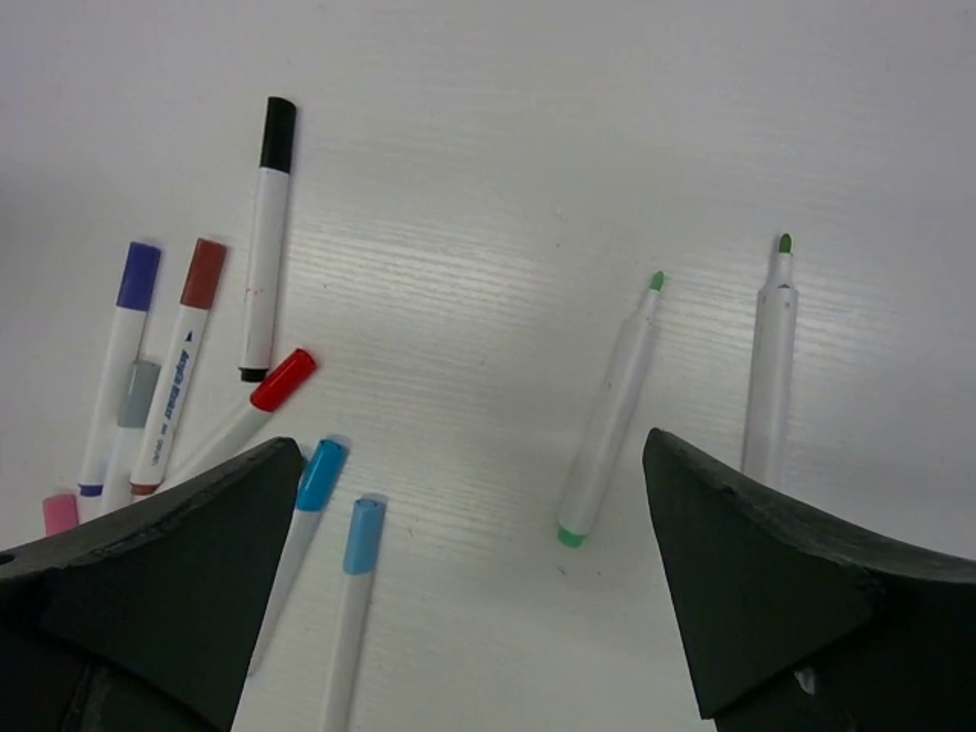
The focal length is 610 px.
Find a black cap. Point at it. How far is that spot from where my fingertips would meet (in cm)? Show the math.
Where the fingertips would meet: at (469, 448), depth ≈ 14.9 cm
Black cap: at (279, 134), depth ≈ 25.5 cm
Forward = object depth − fingertip depth = 25.5 − 14.9 = 10.6 cm
Right of the fingertips ≈ -8.5 cm
Down from the fingertips ≈ -12.0 cm
Distance = √(forward² + right² + down²) = √(10.6² + (-8.5)² + (-12.0)²) = 18.1 cm
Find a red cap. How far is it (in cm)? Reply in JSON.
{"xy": [284, 378], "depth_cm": 25.8}
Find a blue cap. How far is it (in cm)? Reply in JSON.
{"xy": [321, 473], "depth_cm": 25.8}
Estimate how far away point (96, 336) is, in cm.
28.3
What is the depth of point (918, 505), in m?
0.22
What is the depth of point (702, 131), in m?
0.23
